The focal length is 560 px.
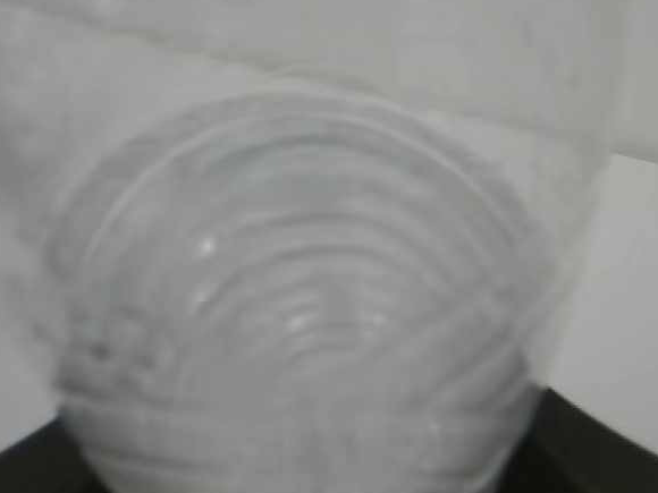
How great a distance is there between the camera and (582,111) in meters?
0.409

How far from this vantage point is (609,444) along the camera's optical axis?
7.6cm

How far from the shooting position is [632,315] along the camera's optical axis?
0.303 metres

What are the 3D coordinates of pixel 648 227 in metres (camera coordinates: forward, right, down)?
(0.352, 0.199, -0.012)

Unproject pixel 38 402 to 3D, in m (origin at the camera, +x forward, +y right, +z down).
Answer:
(0.248, -0.128, 0.069)

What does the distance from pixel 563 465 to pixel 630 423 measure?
22.4cm

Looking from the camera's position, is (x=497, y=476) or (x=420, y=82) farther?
(x=420, y=82)

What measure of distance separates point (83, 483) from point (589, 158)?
40.6 cm

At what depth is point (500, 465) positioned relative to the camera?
0.280 ft

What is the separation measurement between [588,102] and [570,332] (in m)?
0.196

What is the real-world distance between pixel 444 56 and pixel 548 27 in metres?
0.070

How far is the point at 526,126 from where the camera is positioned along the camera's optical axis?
0.413 metres

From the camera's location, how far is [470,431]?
9.9cm

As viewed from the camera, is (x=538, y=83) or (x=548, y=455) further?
(x=538, y=83)

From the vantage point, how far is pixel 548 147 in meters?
0.403

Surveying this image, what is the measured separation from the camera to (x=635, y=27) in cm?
36.2

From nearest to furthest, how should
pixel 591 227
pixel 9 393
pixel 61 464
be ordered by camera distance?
pixel 61 464
pixel 9 393
pixel 591 227
